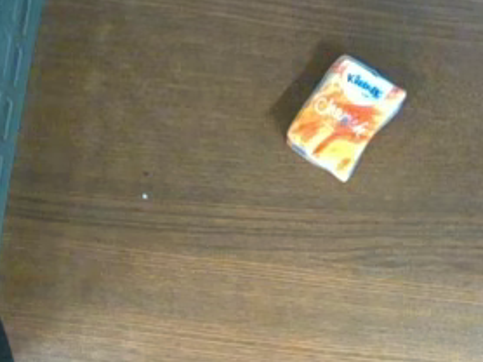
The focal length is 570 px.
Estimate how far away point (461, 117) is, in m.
0.42
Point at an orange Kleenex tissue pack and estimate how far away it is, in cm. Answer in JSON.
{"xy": [351, 107], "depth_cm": 39.8}
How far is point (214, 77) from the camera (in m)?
0.43
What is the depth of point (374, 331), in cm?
39.3
